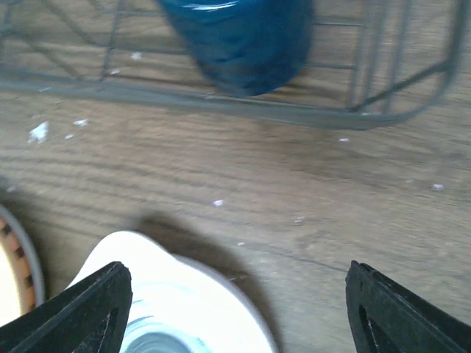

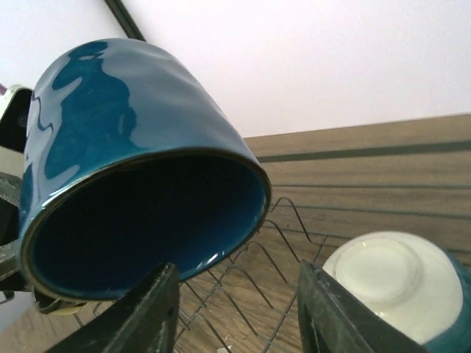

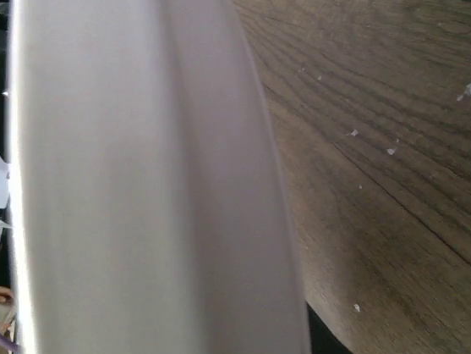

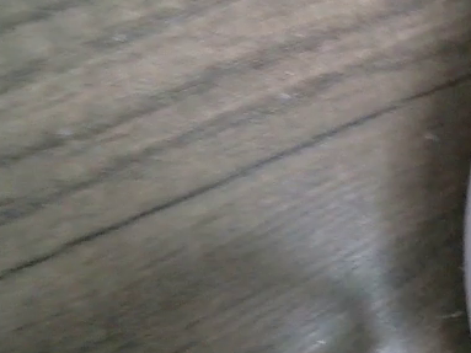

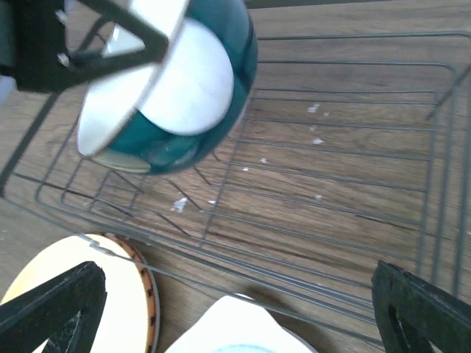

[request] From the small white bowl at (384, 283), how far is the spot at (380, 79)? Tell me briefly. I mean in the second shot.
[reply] Close to 38.2 centimetres.
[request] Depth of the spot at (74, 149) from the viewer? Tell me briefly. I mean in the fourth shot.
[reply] About 10.3 centimetres.
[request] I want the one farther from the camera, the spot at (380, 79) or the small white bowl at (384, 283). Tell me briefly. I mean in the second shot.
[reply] the spot at (380, 79)
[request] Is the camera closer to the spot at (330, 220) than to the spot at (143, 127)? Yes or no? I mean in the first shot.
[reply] Yes.
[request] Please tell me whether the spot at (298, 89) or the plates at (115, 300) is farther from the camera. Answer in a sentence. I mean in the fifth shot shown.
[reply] The spot at (298, 89) is farther.
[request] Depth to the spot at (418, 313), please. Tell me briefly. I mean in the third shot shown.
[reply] Maybe 18.1 centimetres.
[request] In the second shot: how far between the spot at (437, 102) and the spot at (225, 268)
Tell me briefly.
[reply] ~40.2 centimetres
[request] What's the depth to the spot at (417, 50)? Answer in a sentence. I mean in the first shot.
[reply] It's roughly 20.5 centimetres from the lens.
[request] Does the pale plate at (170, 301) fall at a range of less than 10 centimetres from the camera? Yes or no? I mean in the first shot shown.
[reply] No.
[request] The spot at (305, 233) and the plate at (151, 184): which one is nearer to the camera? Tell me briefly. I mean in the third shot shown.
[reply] Looks like the plate at (151, 184).
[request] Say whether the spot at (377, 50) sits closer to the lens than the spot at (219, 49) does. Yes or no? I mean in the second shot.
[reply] Yes.
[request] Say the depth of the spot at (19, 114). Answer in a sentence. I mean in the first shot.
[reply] Its depth is about 26.2 centimetres.
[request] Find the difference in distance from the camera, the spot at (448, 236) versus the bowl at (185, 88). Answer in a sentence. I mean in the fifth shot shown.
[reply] It's 13.4 centimetres farther away.
